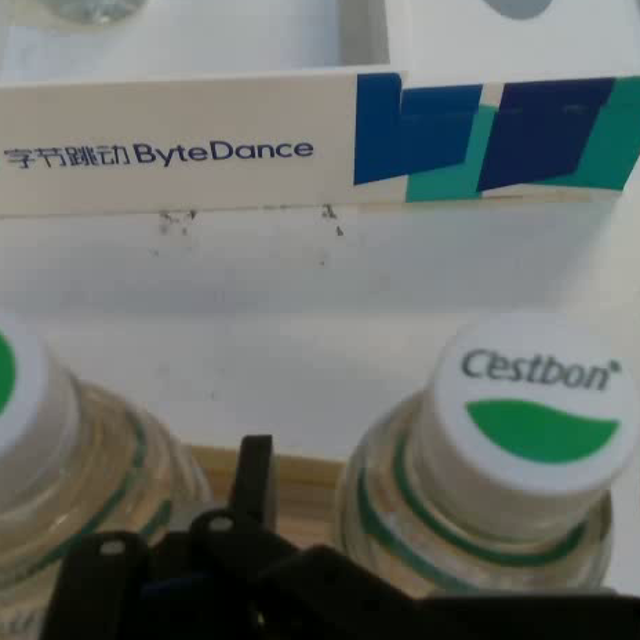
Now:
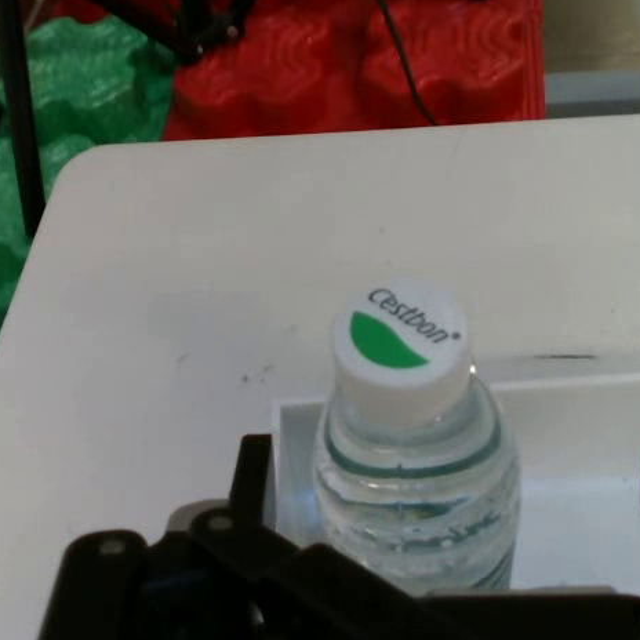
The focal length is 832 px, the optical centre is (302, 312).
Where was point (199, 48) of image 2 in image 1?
out of view
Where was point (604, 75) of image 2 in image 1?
out of view
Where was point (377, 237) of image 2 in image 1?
out of view
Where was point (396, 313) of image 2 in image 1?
moved
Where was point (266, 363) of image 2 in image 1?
out of view
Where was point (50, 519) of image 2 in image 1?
out of view
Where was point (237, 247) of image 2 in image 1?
out of view
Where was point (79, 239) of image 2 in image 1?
out of view
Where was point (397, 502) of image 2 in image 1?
out of view
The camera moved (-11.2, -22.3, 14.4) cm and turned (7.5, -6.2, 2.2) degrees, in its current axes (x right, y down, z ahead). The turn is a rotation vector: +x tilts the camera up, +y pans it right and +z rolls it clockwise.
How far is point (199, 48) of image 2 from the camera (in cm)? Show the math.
Match in image 1: out of view, so can't triangulate
Depth ≈ 65.4 cm
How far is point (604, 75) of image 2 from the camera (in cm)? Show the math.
Match in image 1: out of view, so can't triangulate
Depth ≈ 120.4 cm
